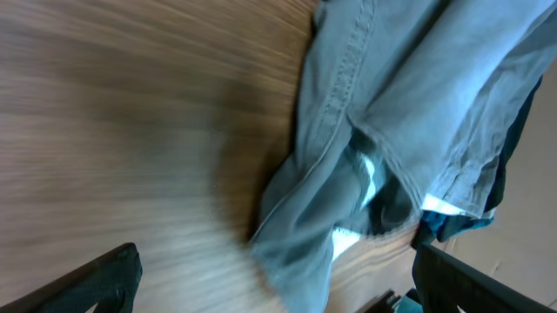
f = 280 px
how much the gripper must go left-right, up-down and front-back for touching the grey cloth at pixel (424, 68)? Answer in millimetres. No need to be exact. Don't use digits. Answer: Seventy-eight millimetres to the right / forty-nine millimetres up / eighty-five millimetres forward
